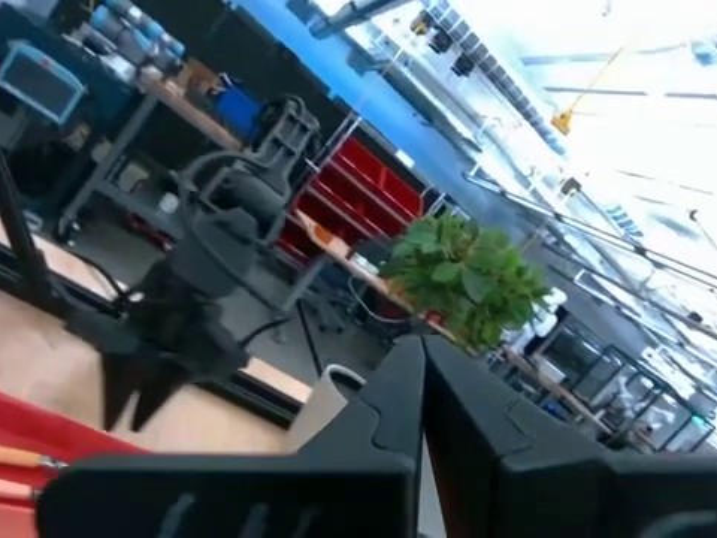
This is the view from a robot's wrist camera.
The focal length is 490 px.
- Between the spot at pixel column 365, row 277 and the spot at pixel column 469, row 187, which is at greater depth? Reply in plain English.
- That's the spot at pixel column 469, row 187.
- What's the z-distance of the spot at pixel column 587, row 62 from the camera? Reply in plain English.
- I'd estimate 13.3 ft.
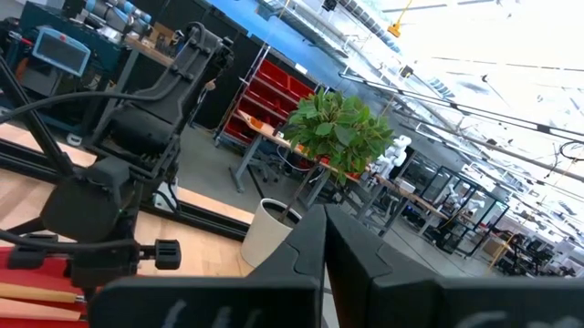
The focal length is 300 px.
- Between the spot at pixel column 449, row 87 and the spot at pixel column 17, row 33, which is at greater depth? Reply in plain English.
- That's the spot at pixel column 449, row 87.
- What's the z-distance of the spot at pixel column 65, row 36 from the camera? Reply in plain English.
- I'd estimate 6.5 ft.
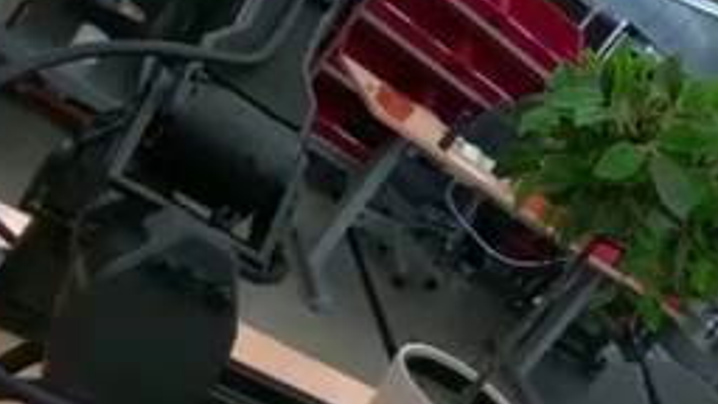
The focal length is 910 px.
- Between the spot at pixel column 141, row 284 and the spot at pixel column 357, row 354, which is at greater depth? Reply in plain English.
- That's the spot at pixel column 357, row 354.
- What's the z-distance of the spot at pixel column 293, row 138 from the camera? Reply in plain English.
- I'd estimate 1.4 ft.
